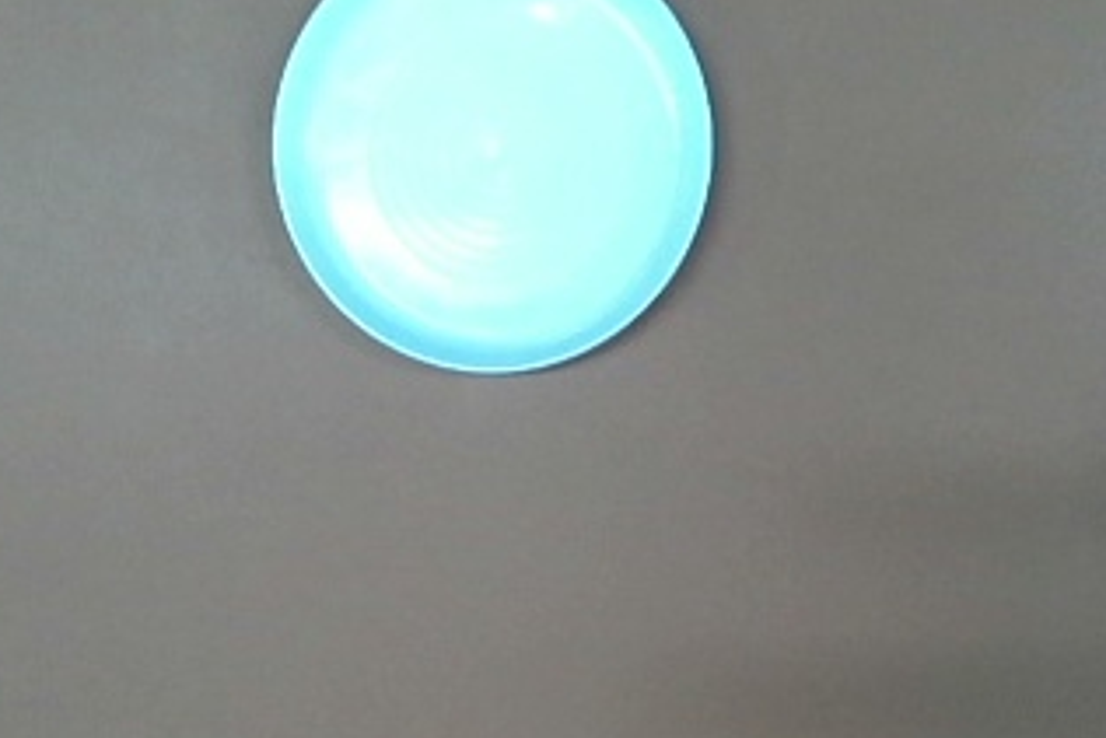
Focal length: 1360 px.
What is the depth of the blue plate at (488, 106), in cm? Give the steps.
True span ~ 18.4 cm
Opposite edges: (274, 146), (712, 146)
Span in pixels = 712 - 274 = 438 px
Depth = focal length * true span / span in pixels = 1360 * 18.4 / 438 = 57.1 cm
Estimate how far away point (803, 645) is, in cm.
61.5
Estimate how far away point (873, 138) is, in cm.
57.7
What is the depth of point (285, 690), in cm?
62.9
